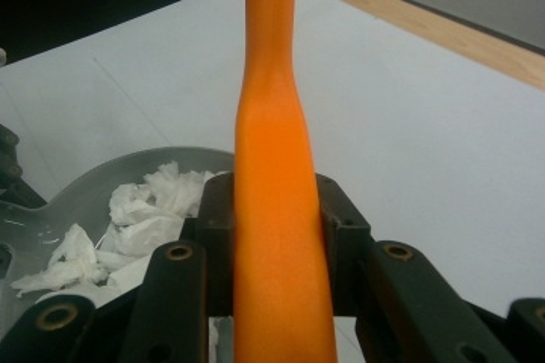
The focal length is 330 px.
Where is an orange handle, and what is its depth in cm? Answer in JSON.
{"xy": [282, 313], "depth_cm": 7.2}
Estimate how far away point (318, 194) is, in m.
0.091
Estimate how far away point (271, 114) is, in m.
0.106
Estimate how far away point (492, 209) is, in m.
0.230
